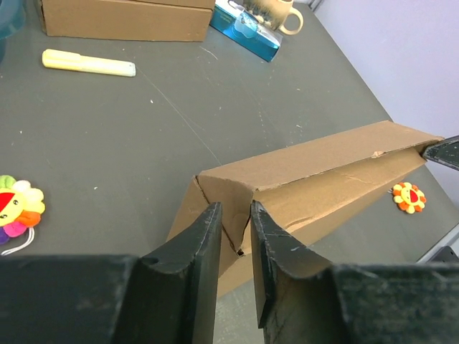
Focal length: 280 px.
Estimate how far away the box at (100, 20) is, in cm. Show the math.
Actual span ~ 25.9 cm
Edge pixels: (41, 20), (209, 20)
Span in the image = 209 - 41 = 168 px
Depth = focal length * actual span / span in the image = 280 * 25.9 / 168 = 43.2 cm
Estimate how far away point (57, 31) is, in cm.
39.7
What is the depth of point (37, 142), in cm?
32.3
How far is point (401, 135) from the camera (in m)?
0.277
